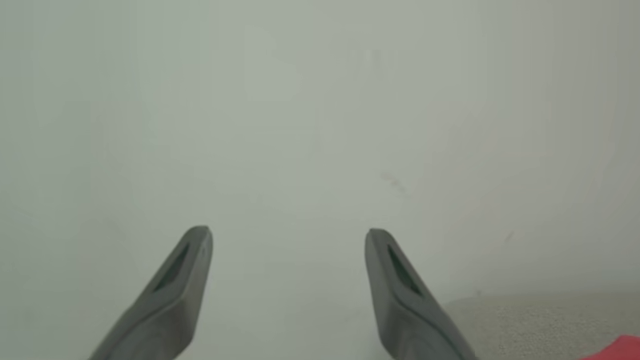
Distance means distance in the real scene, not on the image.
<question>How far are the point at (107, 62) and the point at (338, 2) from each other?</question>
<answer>315mm</answer>
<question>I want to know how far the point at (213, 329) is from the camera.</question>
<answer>637mm</answer>
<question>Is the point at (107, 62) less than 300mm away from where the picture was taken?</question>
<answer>No</answer>
